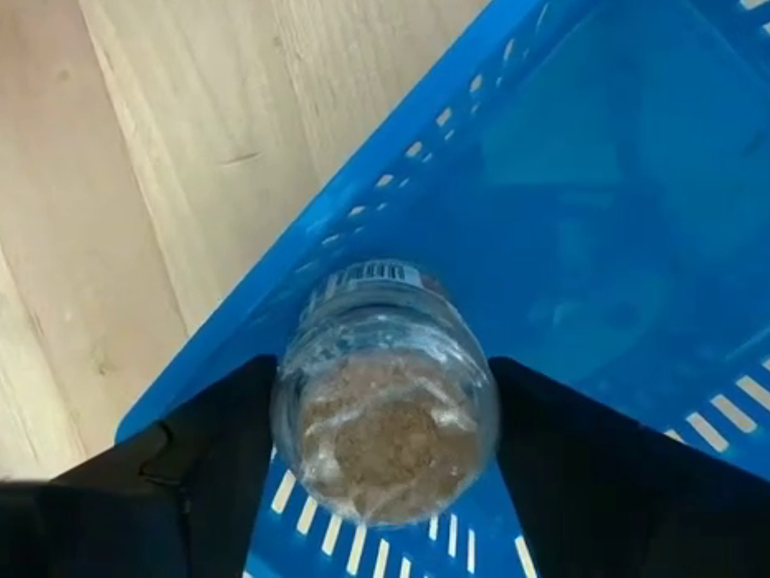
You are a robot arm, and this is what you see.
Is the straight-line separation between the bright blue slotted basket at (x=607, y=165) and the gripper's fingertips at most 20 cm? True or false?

true

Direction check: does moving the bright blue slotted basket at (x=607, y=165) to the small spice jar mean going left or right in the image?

left

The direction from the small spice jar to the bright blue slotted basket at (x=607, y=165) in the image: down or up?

up

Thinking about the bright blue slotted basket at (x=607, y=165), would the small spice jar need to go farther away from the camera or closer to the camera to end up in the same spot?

farther

